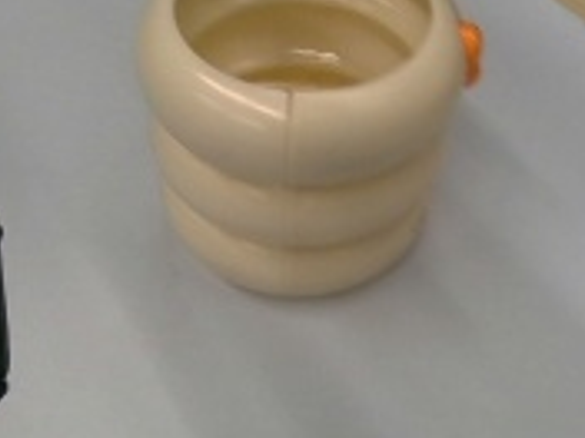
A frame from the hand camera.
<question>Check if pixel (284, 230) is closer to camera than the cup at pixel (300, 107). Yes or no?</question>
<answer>No</answer>
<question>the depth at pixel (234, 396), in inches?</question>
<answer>9.7</answer>
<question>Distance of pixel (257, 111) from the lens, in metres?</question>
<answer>0.192</answer>
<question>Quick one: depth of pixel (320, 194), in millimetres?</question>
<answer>215</answer>
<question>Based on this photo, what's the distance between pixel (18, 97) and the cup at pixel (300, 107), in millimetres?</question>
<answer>186</answer>
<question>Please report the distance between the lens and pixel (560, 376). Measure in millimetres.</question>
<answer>253</answer>
